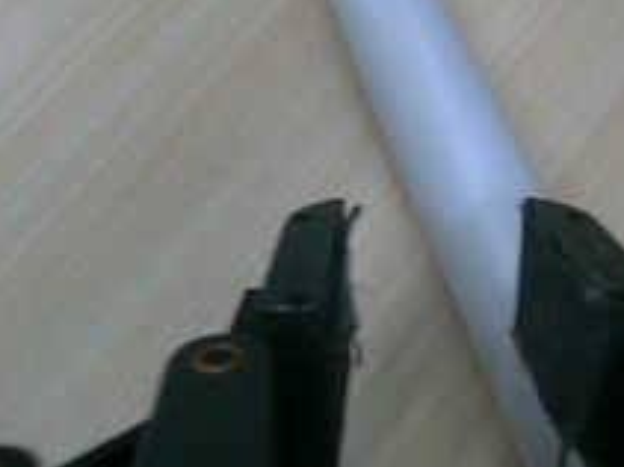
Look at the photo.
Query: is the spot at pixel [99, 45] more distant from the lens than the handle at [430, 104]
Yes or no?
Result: yes
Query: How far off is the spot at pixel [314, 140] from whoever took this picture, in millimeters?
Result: 151 mm
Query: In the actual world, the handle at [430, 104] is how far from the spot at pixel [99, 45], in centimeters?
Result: 9.0 cm
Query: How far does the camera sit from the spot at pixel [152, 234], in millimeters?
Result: 151 mm
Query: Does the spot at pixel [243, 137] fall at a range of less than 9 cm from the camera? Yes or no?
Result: no
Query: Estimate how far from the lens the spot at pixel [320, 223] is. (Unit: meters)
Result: 0.094 m
